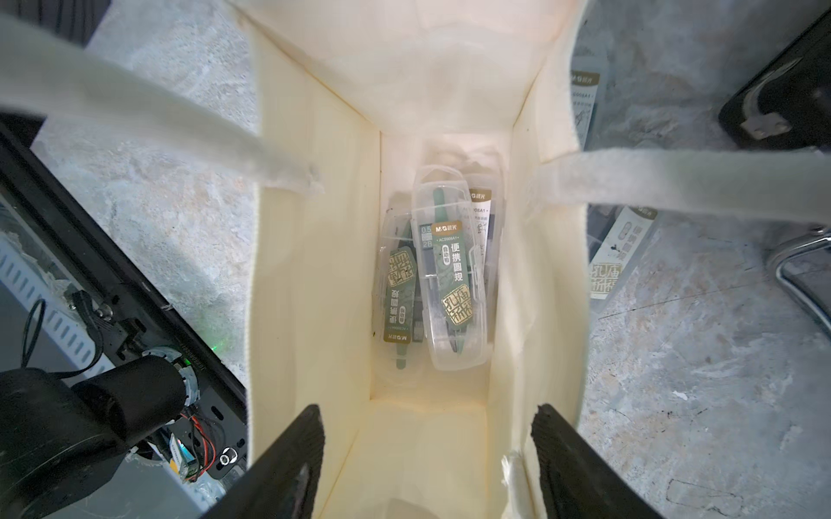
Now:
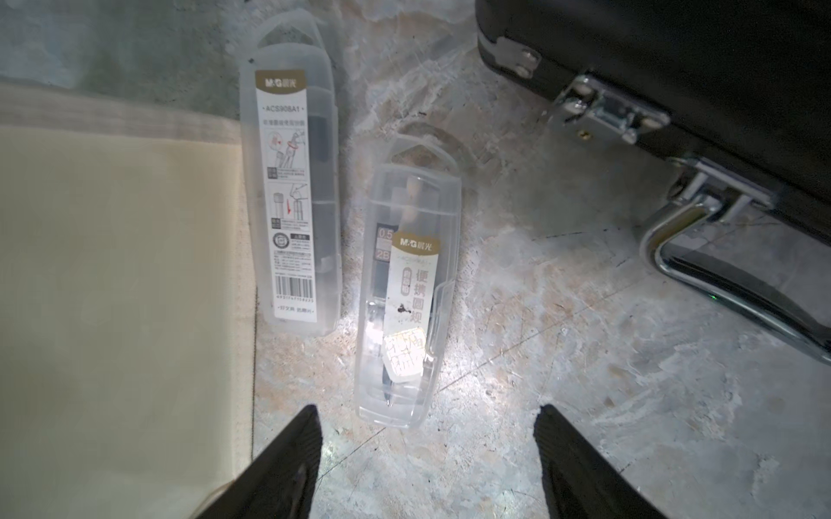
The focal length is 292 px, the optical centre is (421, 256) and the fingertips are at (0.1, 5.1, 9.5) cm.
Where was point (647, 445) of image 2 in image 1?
[723, 397]
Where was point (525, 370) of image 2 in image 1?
[660, 322]
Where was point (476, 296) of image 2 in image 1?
[647, 261]
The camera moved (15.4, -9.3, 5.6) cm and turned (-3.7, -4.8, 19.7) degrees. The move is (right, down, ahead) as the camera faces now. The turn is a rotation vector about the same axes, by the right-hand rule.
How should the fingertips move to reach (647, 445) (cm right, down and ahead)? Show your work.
Match in image 1: (723, 397)
Lens distortion: small
Without the rotation = (723, 397) rotated by (3.7, 4.8, -19.7) degrees = (803, 266)
Shift in y = 266 - 445 = -179 px
Pixels from centre = 266 - 256 = 10 px
Depth = (focal length * move down - pixels from centre * move ahead) / shift = (292 * (-9.3) - 10 * 5.6) / (-179) = (-2715.6 - 56) / (-179) = -2771.6 / (-179) = 15.5 cm
Right of the camera: about 12.0 cm
Down from the camera: about 9.4 cm
Offset = (right, down, depth) - fingertips = (12.0, 9.4, 15.5) - (0.1, 5.1, 9.5) = (11.9, 4.3, 6.0) cm
Is that point where the fingertips would close? no
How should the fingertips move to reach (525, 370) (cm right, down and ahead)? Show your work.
Match in image 1: (660, 322)
Lens distortion: small
Without the rotation = (660, 322) rotated by (3.7, 4.8, -19.7) degrees = (709, 213)
Shift in x = 709 - 525 = 184 px
Pixels from centre = 709 - 421 = 288 px
Depth = (focal length * move right - pixels from centre * move ahead) / shift = (292 * 15.4 - 288 * 5.6) / 184 = (4496.8 - 1612.8) / 184 = 2884 / 184 = 15.7 cm
Right of the camera: about 5.6 cm
Down from the camera: about 5.7 cm
Offset = (right, down, depth) - fingertips = (5.6, 5.7, 15.7) - (0.1, 5.1, 9.5) = (5.5, 0.6, 6.2) cm
Is that point where the fingertips would close? no
